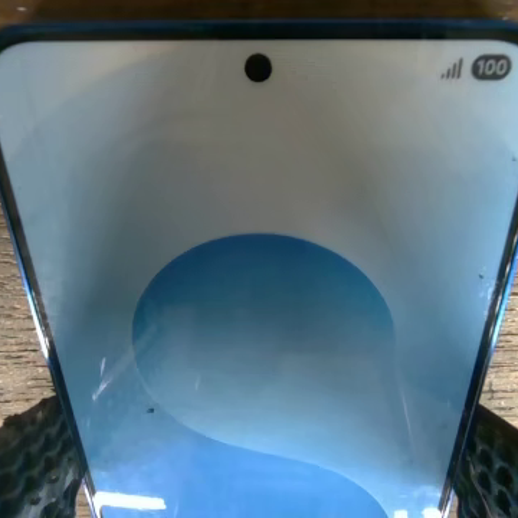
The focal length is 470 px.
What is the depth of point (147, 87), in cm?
6.1
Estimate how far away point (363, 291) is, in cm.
7.3
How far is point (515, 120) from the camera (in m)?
0.061
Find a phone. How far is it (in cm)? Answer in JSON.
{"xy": [266, 174], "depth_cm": 6.5}
